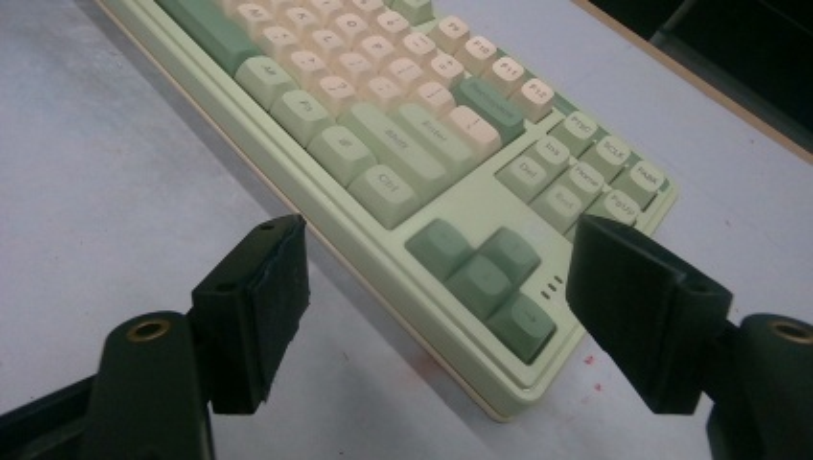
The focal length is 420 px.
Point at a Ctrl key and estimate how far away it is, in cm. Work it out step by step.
Pixel: (380, 188)
Endpoints: (362, 172), (405, 215)
Apparent size = sqrt((405 - 362)**2 + (215 - 172)**2) = 61 px
Actual size ~ 2.2 cm
Depth = focal length * actual size / apparent size = 420 * 2.2 / 61 = 15.1 cm
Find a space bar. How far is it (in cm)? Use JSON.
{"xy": [219, 35], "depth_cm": 17.3}
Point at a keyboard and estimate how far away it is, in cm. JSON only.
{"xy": [441, 165], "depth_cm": 16.4}
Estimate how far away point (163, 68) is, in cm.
18.3
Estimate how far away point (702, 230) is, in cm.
25.0
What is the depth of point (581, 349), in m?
0.172
